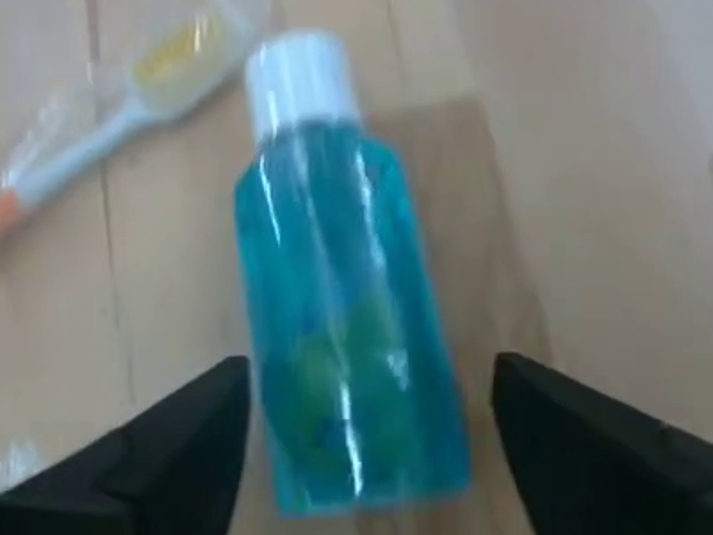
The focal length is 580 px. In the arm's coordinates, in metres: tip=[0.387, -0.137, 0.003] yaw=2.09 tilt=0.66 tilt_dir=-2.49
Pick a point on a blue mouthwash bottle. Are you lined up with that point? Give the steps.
Blue mouthwash bottle: pixel (350, 350)
Where the gripper would land, going straight down: (379, 375)
Error right in the image ≈ -0.004 m
Error up in the image ≈ 0.002 m
Image right, in the arm's axes = (cos(yaw), sin(yaw)) = (cos(2.09), sin(2.09)) = (-0.496, 0.868)
Image up, in the arm's axes = (-sin(yaw), cos(yaw)) = (-0.868, -0.496)
Move = error right · image right + error up · image up = -0.004 · (-0.496, 0.868) + 0.002 · (-0.868, -0.496) = (0.000, -0.004) m
New position = tip + move = (0.387, -0.137) + (0.000, -0.004) = (0.387, -0.141) m
Distance to move = √(0.000² + (-0.004)²) = 0.004 m
Lined up (within 0.02 m)? 0.004 < 0.02, so yes
